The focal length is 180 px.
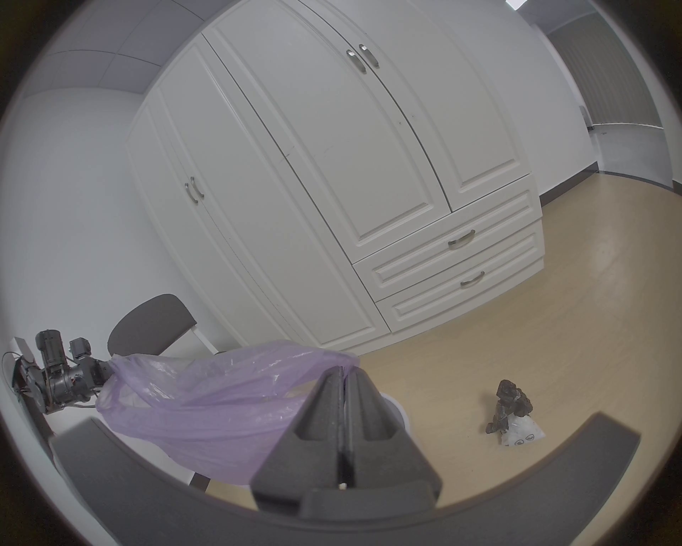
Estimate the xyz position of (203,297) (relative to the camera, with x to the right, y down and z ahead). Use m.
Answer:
(-0.729, 0.124, 0.830)

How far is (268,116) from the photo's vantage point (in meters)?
0.481

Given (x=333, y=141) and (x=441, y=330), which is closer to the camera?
(x=333, y=141)

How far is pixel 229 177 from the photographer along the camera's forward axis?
578 mm

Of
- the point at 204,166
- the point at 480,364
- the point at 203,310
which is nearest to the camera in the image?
the point at 480,364

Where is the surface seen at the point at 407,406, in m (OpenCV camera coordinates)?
(0.227, 0.451, 0.525)

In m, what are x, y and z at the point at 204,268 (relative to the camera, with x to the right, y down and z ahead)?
(-0.646, -0.027, 0.753)

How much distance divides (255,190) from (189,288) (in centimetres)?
66.9

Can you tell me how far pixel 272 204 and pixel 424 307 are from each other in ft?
2.315

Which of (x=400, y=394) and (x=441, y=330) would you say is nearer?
(x=400, y=394)

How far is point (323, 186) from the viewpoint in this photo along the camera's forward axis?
569mm

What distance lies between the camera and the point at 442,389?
506mm

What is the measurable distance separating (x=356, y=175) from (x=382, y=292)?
1.403 ft

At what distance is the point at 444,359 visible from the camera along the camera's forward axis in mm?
599

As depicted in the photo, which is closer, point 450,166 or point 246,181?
point 450,166

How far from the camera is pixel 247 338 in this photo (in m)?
0.906

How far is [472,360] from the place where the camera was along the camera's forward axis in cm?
52.2

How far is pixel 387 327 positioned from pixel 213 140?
3.423ft

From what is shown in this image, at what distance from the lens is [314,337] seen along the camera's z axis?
0.840 m

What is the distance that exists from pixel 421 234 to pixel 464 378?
0.510m

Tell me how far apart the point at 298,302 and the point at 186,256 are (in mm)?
615

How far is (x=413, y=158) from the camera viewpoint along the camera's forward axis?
1.645 feet

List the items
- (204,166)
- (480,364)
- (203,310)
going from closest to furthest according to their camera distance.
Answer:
(480,364) < (204,166) < (203,310)
